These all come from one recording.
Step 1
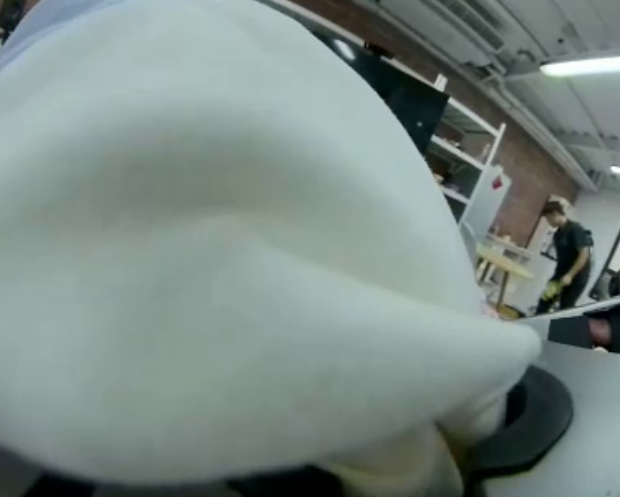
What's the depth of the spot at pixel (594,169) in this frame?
2.87 m
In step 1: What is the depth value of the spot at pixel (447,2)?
1.35 m
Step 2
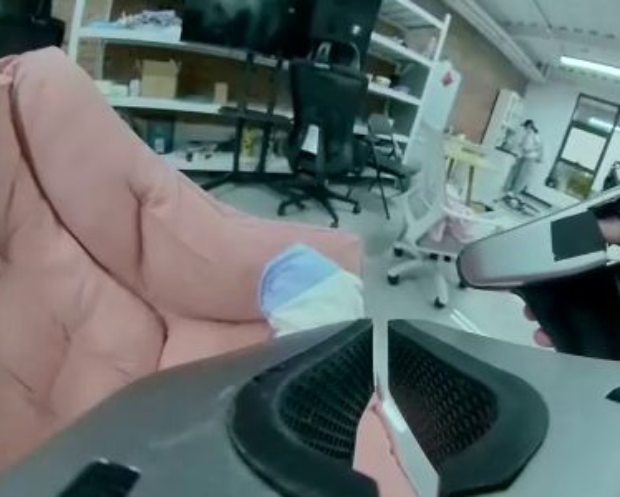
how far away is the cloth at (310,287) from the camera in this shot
0.36 m
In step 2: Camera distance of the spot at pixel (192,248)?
0.42 m
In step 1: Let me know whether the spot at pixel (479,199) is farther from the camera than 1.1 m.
yes
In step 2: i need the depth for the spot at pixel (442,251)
1.02 m
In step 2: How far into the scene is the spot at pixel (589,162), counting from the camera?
2.85 m
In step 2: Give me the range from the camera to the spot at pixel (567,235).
0.08 m
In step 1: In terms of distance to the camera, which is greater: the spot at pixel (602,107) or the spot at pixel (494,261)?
the spot at pixel (602,107)
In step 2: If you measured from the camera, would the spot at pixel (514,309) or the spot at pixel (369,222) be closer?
the spot at pixel (514,309)
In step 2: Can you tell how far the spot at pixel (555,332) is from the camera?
0.10 m
